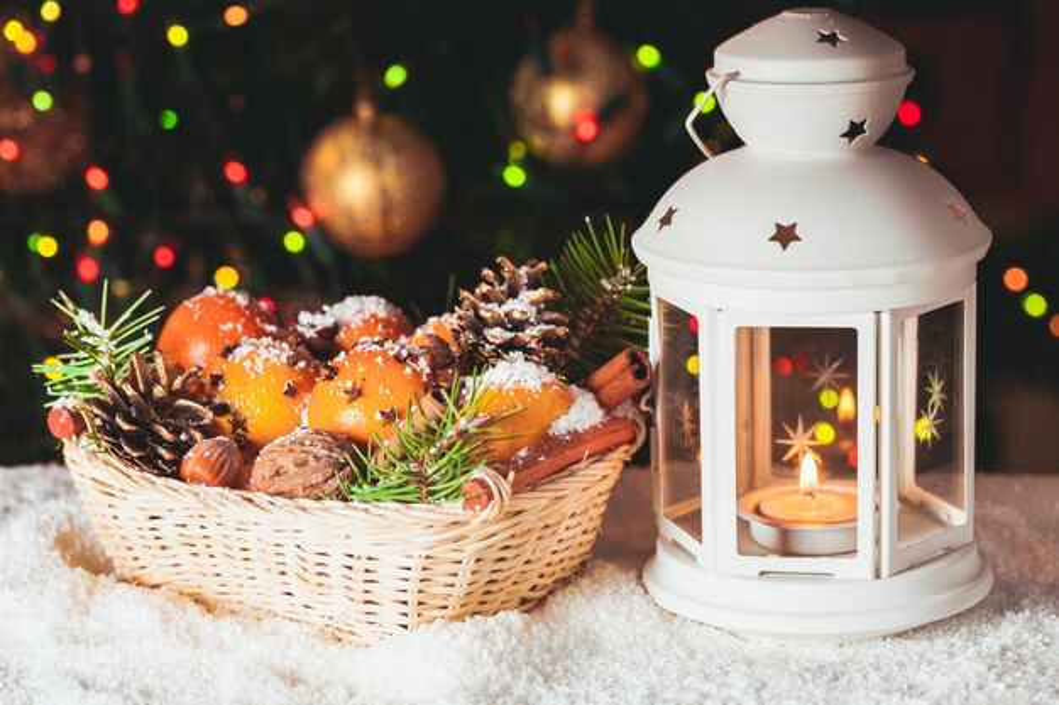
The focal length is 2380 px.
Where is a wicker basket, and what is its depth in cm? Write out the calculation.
Location: (345, 546)
Edge pixels: (102, 536), (584, 551)
Size in the image = sqrt((584 - 102)**2 + (551 - 536)**2) = 482 px
Physical size ~ 16.6 cm
Distance = focal length * physical size / size in the image = 2380 * 16.6 / 482 = 82.0 cm
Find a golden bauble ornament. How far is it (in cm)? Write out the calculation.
Location: (373, 183)
Edge pixels: (337, 120), (410, 245)
Size in the image = sqrt((410 - 337)**2 + (245 - 120)**2) = 145 px
Physical size ~ 7.7 cm
Distance = focal length * physical size / size in the image = 2380 * 7.7 / 145 = 126.4 cm
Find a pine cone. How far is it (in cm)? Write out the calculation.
Location: (151, 415)
Edge pixels: (90, 418), (210, 411)
Size in the image = sqrt((210 - 90)**2 + (418 - 411)**2) = 120 px
Physical size ~ 4.3 cm
Distance = focal length * physical size / size in the image = 2380 * 4.3 / 120 = 85.3 cm
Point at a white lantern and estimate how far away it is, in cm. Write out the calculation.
Location: (816, 350)
Edge pixels: (806, 10), (821, 634)
Size in the image = sqrt((821 - 806)**2 + (634 - 10)**2) = 624 px
Physical size ~ 21.3 cm
Distance = focal length * physical size / size in the image = 2380 * 21.3 / 624 = 81.2 cm
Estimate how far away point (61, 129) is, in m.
1.37
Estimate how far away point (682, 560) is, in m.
0.84
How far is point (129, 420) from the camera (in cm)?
83.9
